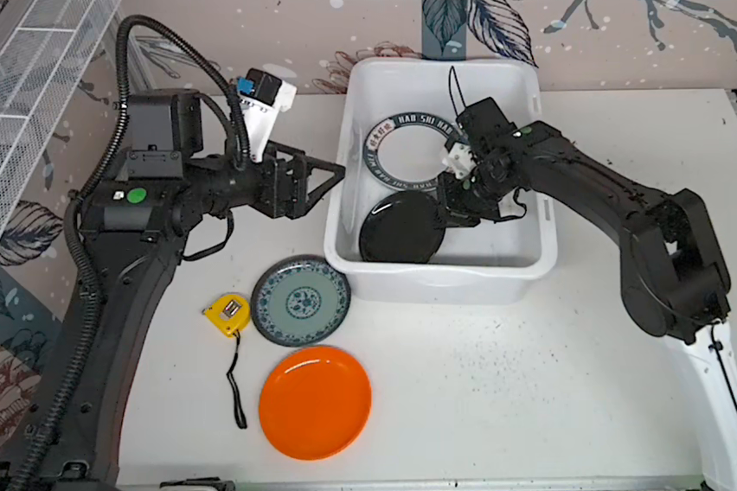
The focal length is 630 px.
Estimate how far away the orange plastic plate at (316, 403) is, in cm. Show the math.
True size ≈ 15.8 cm
Edges: (257, 403), (374, 403)
Size in pixels = 374 - 257 = 117 px
Depth = focal length · true size / size in pixels = 630 · 15.8 / 117 = 85.1 cm
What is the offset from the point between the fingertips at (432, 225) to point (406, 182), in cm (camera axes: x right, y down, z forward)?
-4.3, -6.4, 6.7
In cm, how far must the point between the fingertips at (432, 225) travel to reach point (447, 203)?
11.3
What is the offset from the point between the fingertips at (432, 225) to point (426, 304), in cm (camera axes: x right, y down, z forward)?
-1.2, 11.3, -5.5
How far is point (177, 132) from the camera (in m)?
0.581
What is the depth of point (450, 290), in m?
0.906
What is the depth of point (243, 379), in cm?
89.2
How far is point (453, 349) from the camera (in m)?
0.912
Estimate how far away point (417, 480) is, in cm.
81.2
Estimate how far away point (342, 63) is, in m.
1.222
